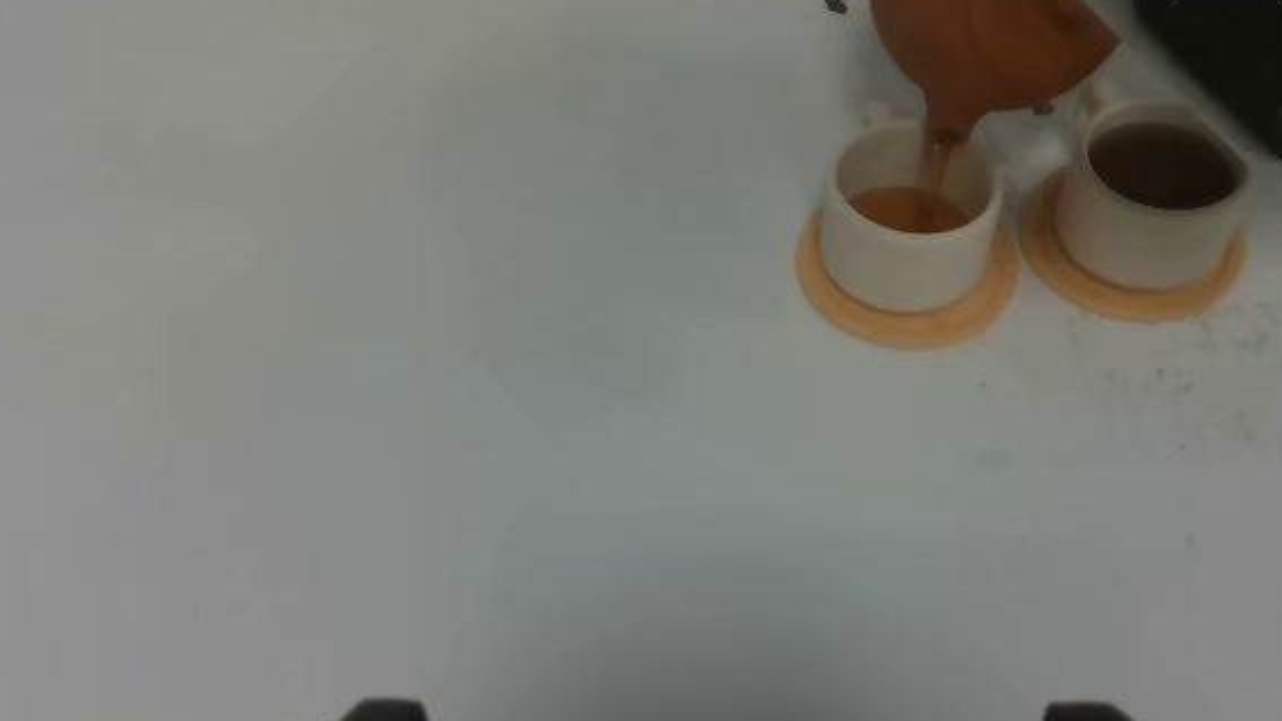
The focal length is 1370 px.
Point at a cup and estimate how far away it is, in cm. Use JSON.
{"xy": [1156, 184], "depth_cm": 45.5}
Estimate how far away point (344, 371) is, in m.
0.43
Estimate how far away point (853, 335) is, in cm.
44.3
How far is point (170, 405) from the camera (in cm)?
42.4
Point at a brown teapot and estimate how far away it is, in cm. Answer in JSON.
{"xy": [980, 19], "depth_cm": 36.0}
